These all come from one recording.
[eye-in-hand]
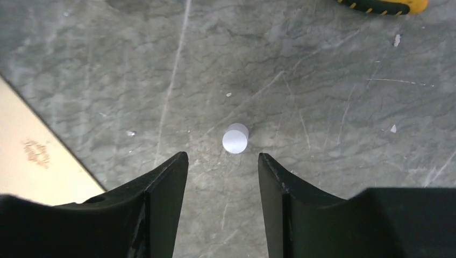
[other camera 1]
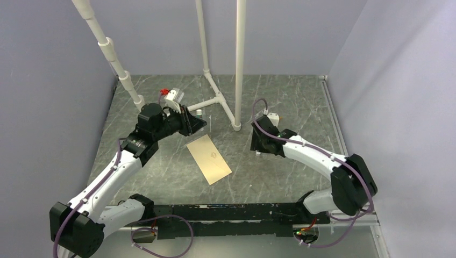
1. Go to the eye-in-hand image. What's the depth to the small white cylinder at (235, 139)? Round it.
0.18 m
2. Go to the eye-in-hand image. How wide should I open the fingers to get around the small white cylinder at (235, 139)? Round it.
0.02 m
